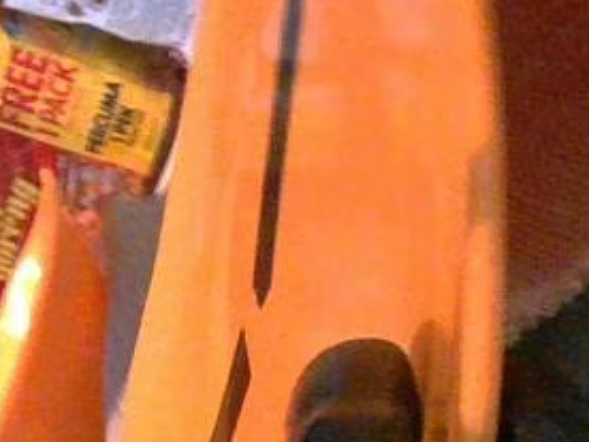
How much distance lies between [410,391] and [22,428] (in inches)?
10.22

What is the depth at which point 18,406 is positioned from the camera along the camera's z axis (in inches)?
12.05

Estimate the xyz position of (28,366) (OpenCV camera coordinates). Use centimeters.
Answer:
(-9.3, 5.2, 31.0)

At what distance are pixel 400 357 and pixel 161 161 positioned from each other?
409 mm

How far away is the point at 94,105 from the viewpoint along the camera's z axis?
0.467 m

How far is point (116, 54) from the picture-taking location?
0.467 meters

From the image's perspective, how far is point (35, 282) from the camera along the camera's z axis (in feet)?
1.081

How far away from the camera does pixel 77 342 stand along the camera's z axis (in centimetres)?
33.2

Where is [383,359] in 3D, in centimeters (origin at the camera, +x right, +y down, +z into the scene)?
(0.9, 1.4, 8.4)

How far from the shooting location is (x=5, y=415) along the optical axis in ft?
0.993

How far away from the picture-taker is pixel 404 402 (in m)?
0.076

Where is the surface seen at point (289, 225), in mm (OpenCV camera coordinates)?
(-1, 1, 165)

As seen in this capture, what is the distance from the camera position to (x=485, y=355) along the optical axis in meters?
0.073

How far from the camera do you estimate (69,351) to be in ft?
1.074
